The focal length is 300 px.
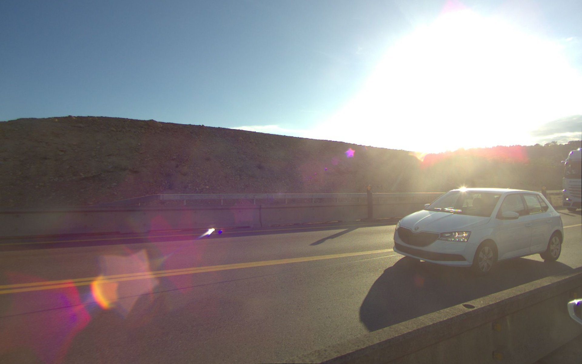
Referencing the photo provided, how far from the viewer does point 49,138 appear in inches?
562

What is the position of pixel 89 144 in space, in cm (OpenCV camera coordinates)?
(-1009, -191, 1481)

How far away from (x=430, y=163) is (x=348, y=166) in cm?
1266

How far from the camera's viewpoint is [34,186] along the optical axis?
1172 centimetres

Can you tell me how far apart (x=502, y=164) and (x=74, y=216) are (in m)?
46.3

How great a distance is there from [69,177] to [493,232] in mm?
14978

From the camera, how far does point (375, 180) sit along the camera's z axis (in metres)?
22.1

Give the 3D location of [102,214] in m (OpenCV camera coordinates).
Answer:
(-5.52, 0.85, 8.65)

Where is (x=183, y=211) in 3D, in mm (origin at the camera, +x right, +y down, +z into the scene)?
(-3540, 851, 9668)

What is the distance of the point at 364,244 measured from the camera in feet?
24.3

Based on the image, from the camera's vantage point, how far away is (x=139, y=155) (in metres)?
15.3

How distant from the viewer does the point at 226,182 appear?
1576 centimetres

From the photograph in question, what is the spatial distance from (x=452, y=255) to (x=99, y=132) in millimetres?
17123

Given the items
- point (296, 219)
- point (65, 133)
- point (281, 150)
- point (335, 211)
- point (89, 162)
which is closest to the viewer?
point (296, 219)

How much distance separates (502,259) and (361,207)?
7883 mm

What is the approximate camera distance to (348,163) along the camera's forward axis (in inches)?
914

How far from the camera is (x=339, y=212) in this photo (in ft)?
41.3

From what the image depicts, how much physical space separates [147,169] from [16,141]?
562cm

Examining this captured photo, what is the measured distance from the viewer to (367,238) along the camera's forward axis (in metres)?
8.33

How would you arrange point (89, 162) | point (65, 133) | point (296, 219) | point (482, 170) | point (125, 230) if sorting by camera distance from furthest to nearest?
1. point (482, 170)
2. point (65, 133)
3. point (89, 162)
4. point (296, 219)
5. point (125, 230)

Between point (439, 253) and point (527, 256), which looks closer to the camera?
point (439, 253)

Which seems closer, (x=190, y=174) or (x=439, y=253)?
(x=439, y=253)

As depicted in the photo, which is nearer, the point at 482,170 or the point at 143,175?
the point at 143,175
